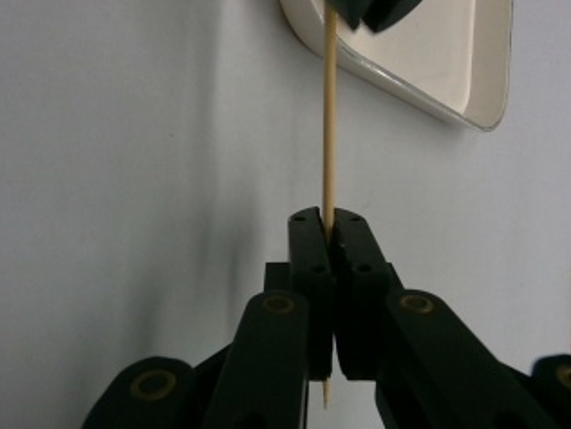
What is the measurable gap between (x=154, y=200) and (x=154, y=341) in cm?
3.6

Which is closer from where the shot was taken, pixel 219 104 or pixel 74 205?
pixel 74 205

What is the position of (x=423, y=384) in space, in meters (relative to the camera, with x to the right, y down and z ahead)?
(0.018, 0.022, 0.050)

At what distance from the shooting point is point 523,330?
0.896 ft

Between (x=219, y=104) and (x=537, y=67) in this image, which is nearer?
(x=219, y=104)

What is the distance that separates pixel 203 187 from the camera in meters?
0.11

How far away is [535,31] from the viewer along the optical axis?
0.28m

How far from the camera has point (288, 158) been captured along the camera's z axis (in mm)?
130

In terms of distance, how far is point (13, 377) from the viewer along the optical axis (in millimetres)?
81

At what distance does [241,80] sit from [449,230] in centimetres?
13.7

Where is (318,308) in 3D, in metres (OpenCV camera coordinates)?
(0.006, 0.016, 0.069)

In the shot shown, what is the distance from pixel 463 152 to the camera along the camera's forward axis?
21.2 cm

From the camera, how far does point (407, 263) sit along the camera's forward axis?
0.578ft

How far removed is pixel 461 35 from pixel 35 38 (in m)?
0.20

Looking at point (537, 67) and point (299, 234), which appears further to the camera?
point (537, 67)

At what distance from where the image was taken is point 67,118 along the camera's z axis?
0.286 feet

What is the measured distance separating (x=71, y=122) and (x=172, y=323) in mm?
55
